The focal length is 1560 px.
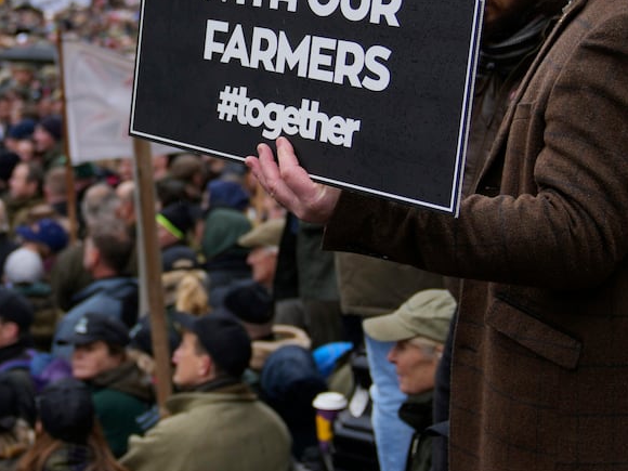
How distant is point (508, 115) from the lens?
2.57m

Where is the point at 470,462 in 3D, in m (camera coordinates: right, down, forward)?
(0.25, 0.37, 2.66)

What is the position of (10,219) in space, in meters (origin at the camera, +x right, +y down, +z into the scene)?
(-2.20, -0.11, 11.22)

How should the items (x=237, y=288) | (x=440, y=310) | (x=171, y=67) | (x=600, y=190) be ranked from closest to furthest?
1. (x=600, y=190)
2. (x=171, y=67)
3. (x=440, y=310)
4. (x=237, y=288)

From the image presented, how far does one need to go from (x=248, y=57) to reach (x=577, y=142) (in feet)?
2.10

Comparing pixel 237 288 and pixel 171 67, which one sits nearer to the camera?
pixel 171 67

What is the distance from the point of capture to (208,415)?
5227 millimetres

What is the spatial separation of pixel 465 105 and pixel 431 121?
61mm

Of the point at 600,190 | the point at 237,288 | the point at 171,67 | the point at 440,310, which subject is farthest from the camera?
the point at 237,288

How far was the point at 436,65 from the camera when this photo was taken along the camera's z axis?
239cm

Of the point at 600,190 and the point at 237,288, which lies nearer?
the point at 600,190

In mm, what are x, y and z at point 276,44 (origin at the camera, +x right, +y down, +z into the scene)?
(-62, -319, 2609)

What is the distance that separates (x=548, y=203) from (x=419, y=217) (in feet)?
0.64

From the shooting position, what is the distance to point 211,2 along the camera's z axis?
8.97ft

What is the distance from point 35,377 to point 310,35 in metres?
4.36

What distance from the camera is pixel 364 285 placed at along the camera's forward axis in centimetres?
507

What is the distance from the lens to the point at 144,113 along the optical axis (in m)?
2.83

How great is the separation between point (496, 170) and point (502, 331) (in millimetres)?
297

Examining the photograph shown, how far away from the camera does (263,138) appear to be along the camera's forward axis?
259cm

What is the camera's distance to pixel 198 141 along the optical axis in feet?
8.91

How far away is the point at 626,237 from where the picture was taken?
2.26 metres

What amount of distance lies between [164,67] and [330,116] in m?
0.43
